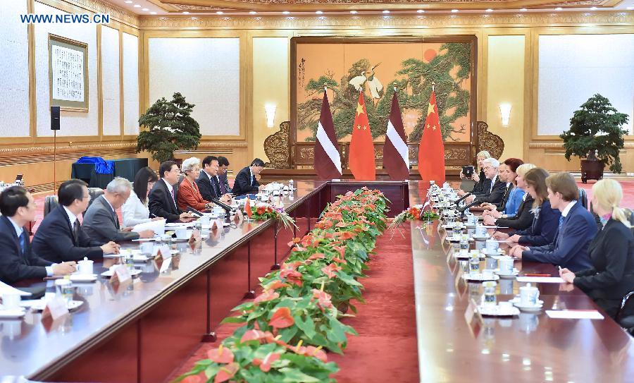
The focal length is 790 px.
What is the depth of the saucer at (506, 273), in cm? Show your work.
Endpoints: (495, 274), (518, 272)
Physical span ≈ 10.6 cm
Span in the image = √((518 - 495)² + (274 - 272)²) = 23 px
Depth = focal length × physical span / span in the image = 790 × 10.6 / 23 = 364.1 cm
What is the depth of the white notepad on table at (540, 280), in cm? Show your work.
Endpoints: (516, 279), (563, 280)
Physical span ≈ 21.5 cm
Span in the image = √((563 - 516)² + (280 - 279)²) = 47 px
Depth = focal length × physical span / span in the image = 790 × 21.5 / 47 = 361.4 cm
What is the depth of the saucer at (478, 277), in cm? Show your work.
Endpoints: (462, 277), (499, 277)
Physical span ≈ 16.1 cm
Span in the image = 499 - 462 = 37 px
Depth = focal length × physical span / span in the image = 790 × 16.1 / 37 = 343.8 cm
